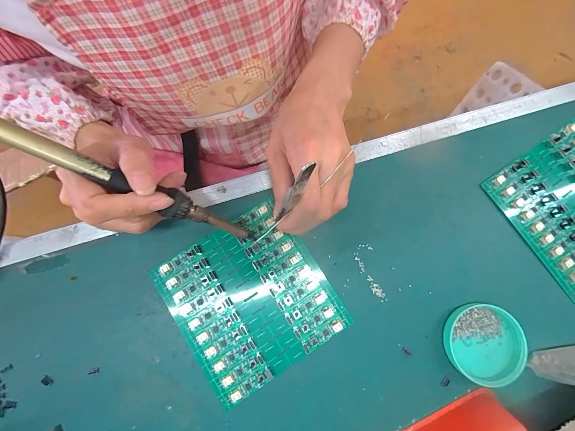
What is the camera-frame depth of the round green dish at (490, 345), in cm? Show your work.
Edge pixels: (443, 345), (527, 345)
True size across the view ≈ 7.5 cm
Size in the image = 527 - 443 = 84 px
Focal length ≈ 280 px
Distance = focal length × true size / size in the image = 280 × 7.5 / 84 = 25.0 cm
